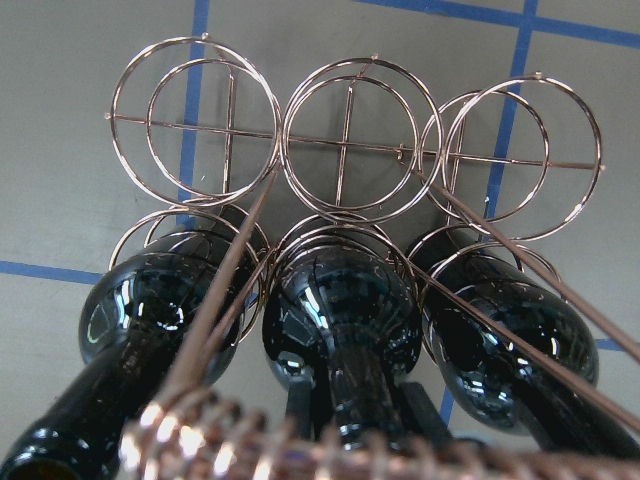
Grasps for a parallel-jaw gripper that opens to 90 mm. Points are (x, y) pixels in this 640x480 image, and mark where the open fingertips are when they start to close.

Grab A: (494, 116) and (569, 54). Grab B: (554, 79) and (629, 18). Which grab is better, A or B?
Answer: A

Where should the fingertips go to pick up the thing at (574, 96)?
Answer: [[542, 112], [575, 80]]

